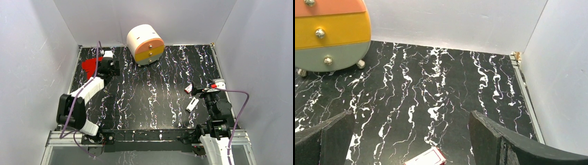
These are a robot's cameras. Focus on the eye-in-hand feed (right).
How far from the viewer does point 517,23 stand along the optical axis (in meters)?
0.667

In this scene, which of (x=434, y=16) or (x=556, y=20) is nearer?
(x=556, y=20)

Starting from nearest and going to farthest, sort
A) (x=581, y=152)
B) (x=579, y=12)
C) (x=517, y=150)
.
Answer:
(x=517, y=150) → (x=581, y=152) → (x=579, y=12)

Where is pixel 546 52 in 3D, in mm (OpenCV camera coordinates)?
(279, -79, 583)

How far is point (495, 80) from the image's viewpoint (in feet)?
2.007

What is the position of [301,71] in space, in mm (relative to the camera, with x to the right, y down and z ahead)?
(-371, -30, 508)

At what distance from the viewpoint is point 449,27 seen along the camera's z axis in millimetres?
680

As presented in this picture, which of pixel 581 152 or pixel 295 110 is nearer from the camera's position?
pixel 581 152

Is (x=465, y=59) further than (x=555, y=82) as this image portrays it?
Yes

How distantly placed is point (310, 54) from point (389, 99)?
219mm

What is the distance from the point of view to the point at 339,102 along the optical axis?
473mm

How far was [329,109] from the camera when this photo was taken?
45.3cm

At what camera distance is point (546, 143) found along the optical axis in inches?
19.68

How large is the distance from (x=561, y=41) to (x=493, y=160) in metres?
0.513

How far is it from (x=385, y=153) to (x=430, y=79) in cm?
25.1

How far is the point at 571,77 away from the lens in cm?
46.6

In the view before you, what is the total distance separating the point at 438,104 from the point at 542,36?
14.34 inches

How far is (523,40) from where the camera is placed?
70.6 centimetres

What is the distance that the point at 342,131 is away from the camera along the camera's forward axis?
0.395 ft

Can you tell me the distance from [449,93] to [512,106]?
162 mm

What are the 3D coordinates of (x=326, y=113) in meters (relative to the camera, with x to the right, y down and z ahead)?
(-0.265, 0.071, 0.444)

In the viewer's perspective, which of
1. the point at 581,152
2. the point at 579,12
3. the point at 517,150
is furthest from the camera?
the point at 579,12

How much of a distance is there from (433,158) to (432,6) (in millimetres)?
455
